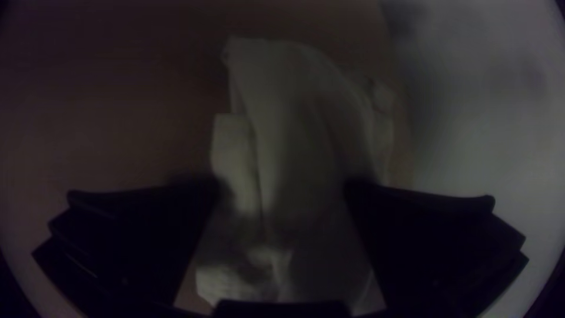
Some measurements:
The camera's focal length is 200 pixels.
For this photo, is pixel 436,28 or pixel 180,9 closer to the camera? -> Pixel 180,9 is in front.
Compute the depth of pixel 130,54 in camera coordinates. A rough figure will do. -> Estimated at 71 millimeters.
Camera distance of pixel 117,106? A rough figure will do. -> Roughly 68 millimeters.
